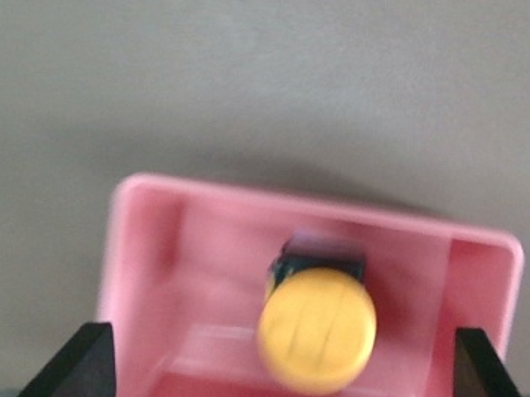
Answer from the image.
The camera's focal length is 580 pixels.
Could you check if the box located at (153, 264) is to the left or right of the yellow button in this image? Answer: left
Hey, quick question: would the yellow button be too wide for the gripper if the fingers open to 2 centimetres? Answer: yes
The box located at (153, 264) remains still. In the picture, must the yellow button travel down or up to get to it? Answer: up
